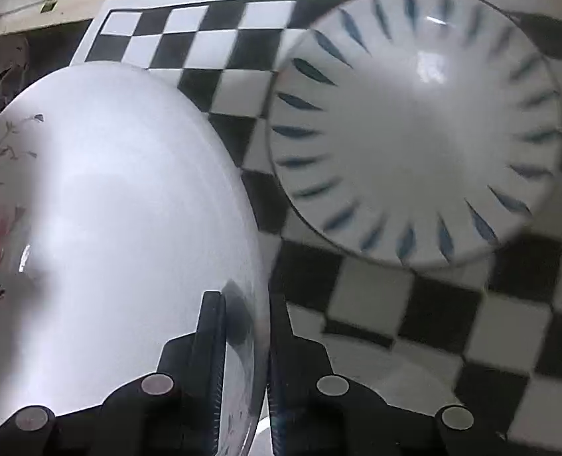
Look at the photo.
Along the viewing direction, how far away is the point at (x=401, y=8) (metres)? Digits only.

0.235

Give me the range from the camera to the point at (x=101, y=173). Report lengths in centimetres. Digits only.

16.7

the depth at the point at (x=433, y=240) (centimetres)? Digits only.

22.0

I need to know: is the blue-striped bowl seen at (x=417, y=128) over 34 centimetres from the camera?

no

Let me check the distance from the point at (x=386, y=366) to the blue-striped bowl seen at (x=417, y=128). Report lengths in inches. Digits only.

5.5

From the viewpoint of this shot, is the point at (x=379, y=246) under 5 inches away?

no

